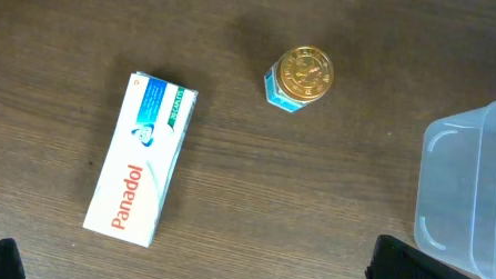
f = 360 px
How far ahead along the tool axis is the gold-lidded jar from the TCP (metres)? Leave out the unit.

0.175

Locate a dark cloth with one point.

Not in frame.

Locate a Panadol box and estimate the distance from the camera (metres).

<140, 160>, 0.264m

